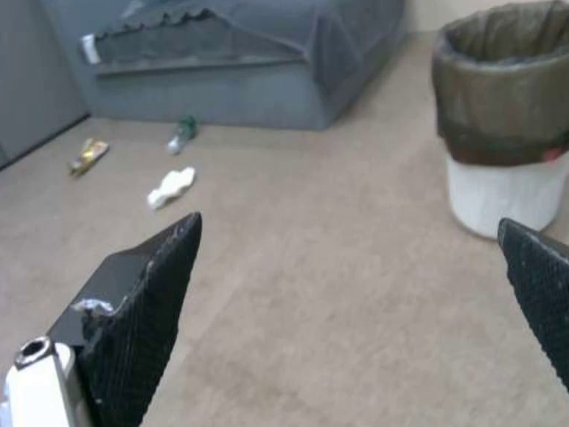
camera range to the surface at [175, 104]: 149.1 centimeters
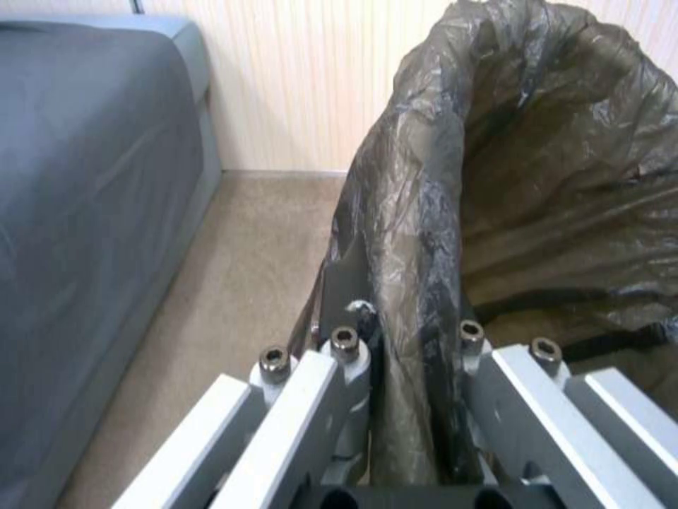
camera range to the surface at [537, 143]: 20.4 centimeters
